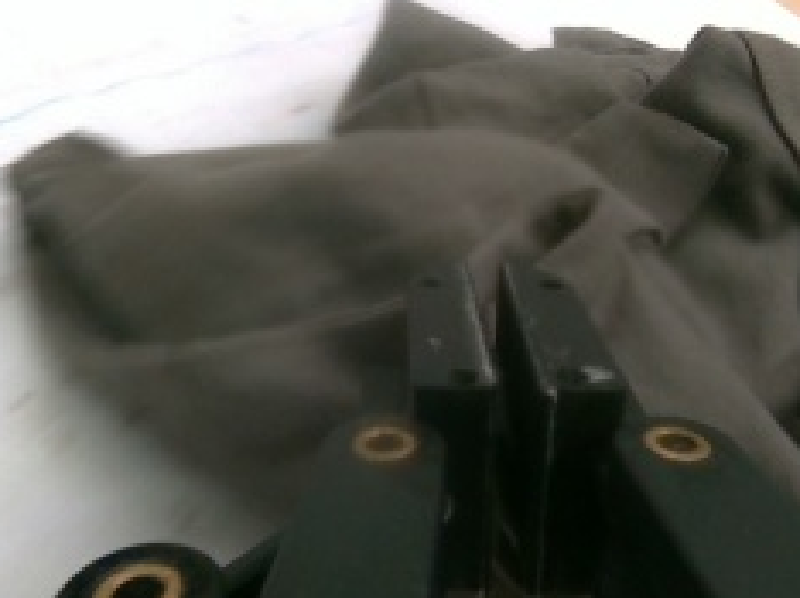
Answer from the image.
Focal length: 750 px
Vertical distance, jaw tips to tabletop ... 3.5 centimetres
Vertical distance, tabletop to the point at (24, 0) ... 0.0 centimetres
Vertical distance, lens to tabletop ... 12.0 centimetres
